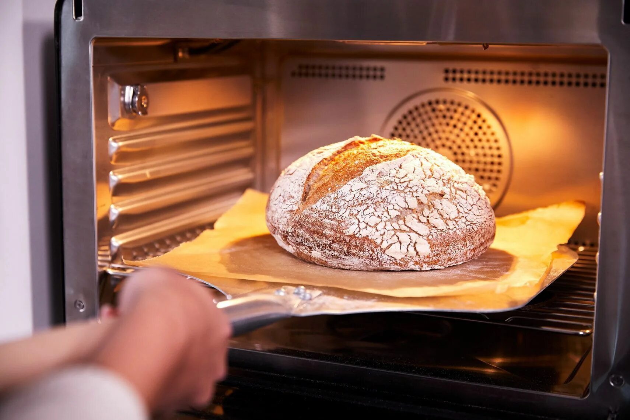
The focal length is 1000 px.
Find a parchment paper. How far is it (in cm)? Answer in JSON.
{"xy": [469, 277], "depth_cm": 87.6}
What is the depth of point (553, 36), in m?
0.74
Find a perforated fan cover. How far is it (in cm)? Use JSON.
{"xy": [457, 134], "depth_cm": 103.1}
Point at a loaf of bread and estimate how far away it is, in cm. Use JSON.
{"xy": [380, 207], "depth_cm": 87.1}
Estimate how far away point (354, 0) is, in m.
0.77
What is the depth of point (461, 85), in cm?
101.6
